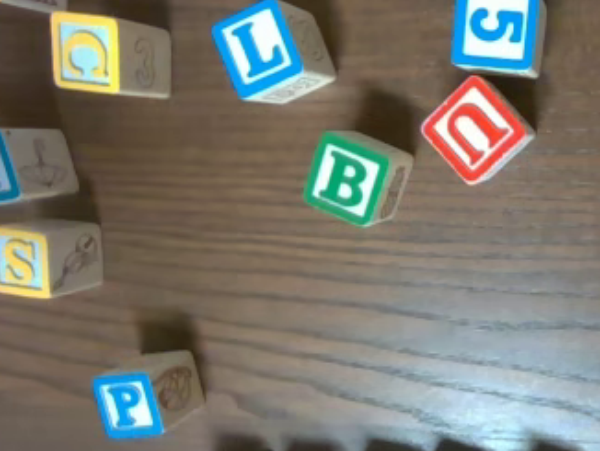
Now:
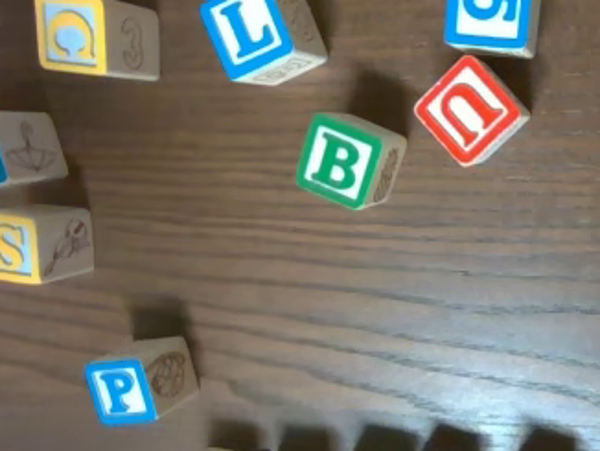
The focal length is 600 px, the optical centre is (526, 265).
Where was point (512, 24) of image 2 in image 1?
[518, 46]
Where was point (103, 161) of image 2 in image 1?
[114, 176]
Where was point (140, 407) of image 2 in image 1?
[147, 421]
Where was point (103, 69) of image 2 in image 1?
[116, 87]
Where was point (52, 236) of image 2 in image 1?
[63, 251]
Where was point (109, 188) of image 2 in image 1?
[119, 203]
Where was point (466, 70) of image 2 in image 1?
[472, 91]
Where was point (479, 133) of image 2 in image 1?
[485, 152]
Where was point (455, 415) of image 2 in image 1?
[459, 429]
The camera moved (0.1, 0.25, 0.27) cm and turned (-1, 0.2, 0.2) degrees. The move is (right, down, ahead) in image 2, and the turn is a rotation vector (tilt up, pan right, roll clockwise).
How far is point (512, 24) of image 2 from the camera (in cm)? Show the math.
Match in image 1: (518, 46)
Lens distortion: small
With the camera's turn undone = (518, 46) rotated by (1, -0.2, -0.2) degrees = (515, 34)
Shift in y = 34 - 24 = 10 px
Pixels from centre = 34 - 265 = -231 px
Depth = (focal length * move down - pixels from centre * move ahead) / shift = (600 * 0.25 - (-231) * 0.27) / 10 = (150 - (-62.37)) / 10 = 212.37 / 10 = 21.2 cm
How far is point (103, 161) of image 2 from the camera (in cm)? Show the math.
Match in image 1: (114, 176)
Lens distortion: small
With the camera's turn undone = (114, 176) rotated by (1, -0.2, -0.2) degrees = (109, 166)
Shift in x = 109 - 103 = 6 px, too small to triangulate
Depth by eye ≈ 27.7 cm
